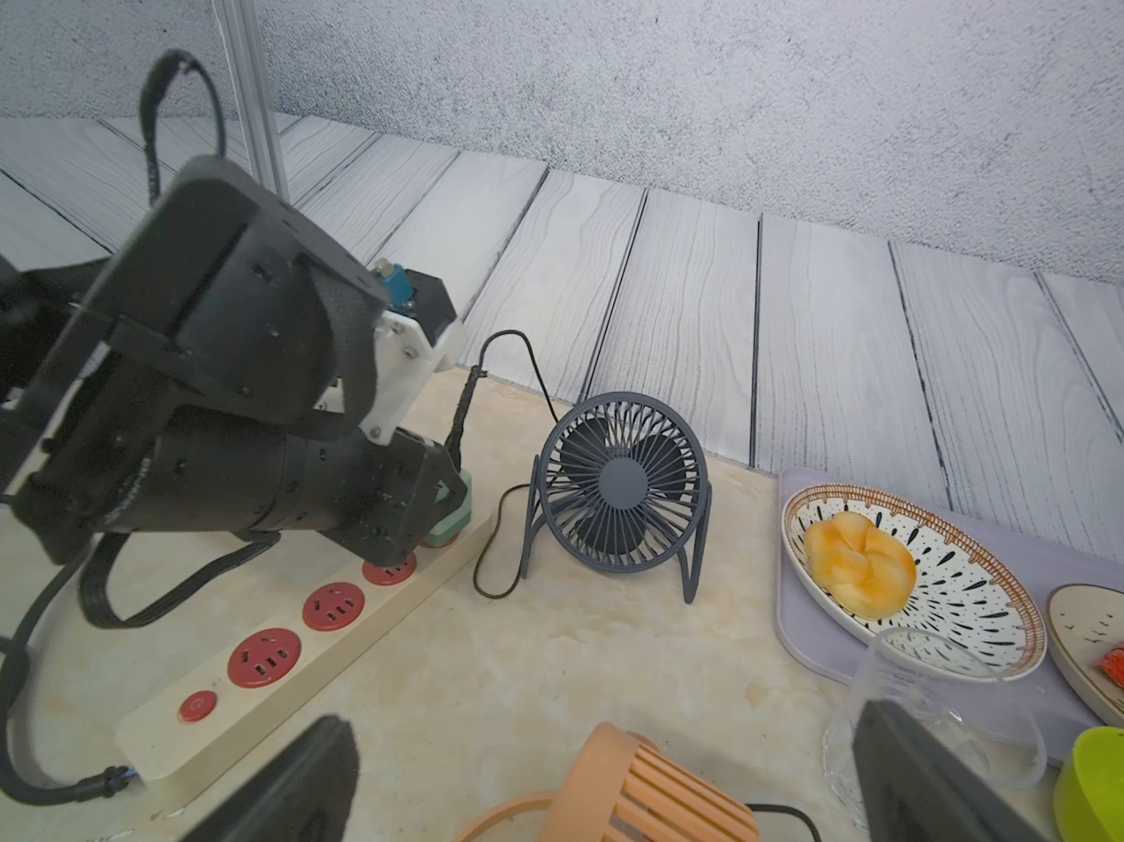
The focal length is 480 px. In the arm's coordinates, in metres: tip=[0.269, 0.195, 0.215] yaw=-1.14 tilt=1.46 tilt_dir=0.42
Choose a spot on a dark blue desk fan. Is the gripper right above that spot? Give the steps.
Dark blue desk fan: pixel (619, 484)
Going straight down, the gripper lands: below the picture
Error right in the picture ≈ 0.038 m
Error up in the picture ≈ 0.231 m
Picture right, in the arm's axes = (cos(yaw), sin(yaw)) = (cos(-1.14), sin(-1.14)) = (0.418, -0.909)
Picture up, in the arm's axes = (-sin(yaw), cos(yaw)) = (0.909, 0.418)
Move = error right × picture right + error up × picture up = 0.038 × (0.418, -0.909) + 0.231 × (0.909, 0.418) = (0.226, 0.062) m
New position = tip + move = (0.269, 0.195) + (0.226, 0.062) = (0.495, 0.257) m
Length of the move = √(0.226² + 0.062²) = 0.234 m
Lined up (within 0.02 m)? 0.234 ≥ 0.02, so no
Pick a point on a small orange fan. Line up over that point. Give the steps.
Small orange fan: pixel (647, 800)
Going straight down, the gripper lands: below the picture
Error right in the picture ≈ 0.029 m
Error up in the picture ≈ 0.020 m
Picture right, in the arm's axes = (cos(yaw), sin(yaw)) = (cos(-1.14), sin(-1.14)) = (0.418, -0.909)
Picture up, in the arm's axes = (-sin(yaw), cos(yaw)) = (0.909, 0.418)
Move = error right × picture right + error up × picture up = 0.029 × (0.418, -0.909) + 0.020 × (0.909, 0.418) = (0.030, -0.018) m
New position = tip + move = (0.269, 0.195) + (0.030, -0.018) = (0.299, 0.177) m
Length of the move = √(0.030² + (-0.018)²) = 0.035 m
Lined up already (within 0.02 m)? 0.035 ≥ 0.02, so no
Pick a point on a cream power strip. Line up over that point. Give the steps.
Cream power strip: pixel (290, 650)
Going straight down, the gripper lands: below the picture
Error right in the picture ≈ -0.159 m
Error up in the picture ≈ 0.127 m
Picture right, in the arm's axes = (cos(yaw), sin(yaw)) = (cos(-1.14), sin(-1.14)) = (0.418, -0.909)
Picture up, in the arm's axes = (-sin(yaw), cos(yaw)) = (0.909, 0.418)
Move = error right × picture right + error up × picture up = -0.159 × (0.418, -0.909) + 0.127 × (0.909, 0.418) = (0.049, 0.198) m
New position = tip + move = (0.269, 0.195) + (0.049, 0.198) = (0.318, 0.393) m
Length of the move = √(0.049² + 0.198²) = 0.204 m
Lined up already (within 0.02 m)? 0.204 ≥ 0.02, so no
